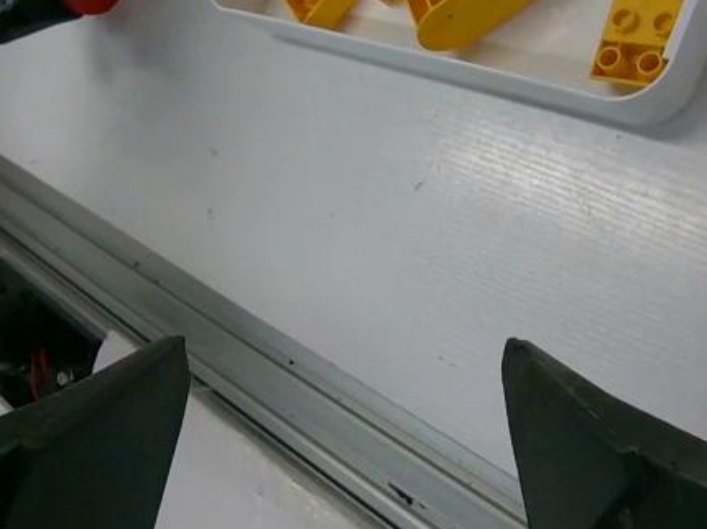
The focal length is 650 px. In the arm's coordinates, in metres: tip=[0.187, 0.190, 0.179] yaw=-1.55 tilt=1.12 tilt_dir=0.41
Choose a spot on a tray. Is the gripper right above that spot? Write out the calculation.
Tray: pixel (485, 69)
Where the gripper would land: (584, 350)
Offset right in the picture ~ -0.026 m
Offset up in the picture ~ 0.119 m
Picture right, in the arm's axes = (cos(yaw), sin(yaw)) = (cos(-1.55), sin(-1.55)) = (0.021, -1.000)
Picture up, in the arm's axes = (-sin(yaw), cos(yaw)) = (1.000, 0.021)
Move = offset right * picture right + offset up * picture up = -0.026 * (0.021, -1.000) + 0.119 * (1.000, 0.021) = (0.118, 0.028) m
Goal = tip + move = (0.187, 0.190) + (0.118, 0.028) = (0.305, 0.218) m
Length of the move = sqrt(0.118**2 + 0.028**2) = 0.121 m
Lined up (within 0.02 m)? 0.121 >= 0.02, so no
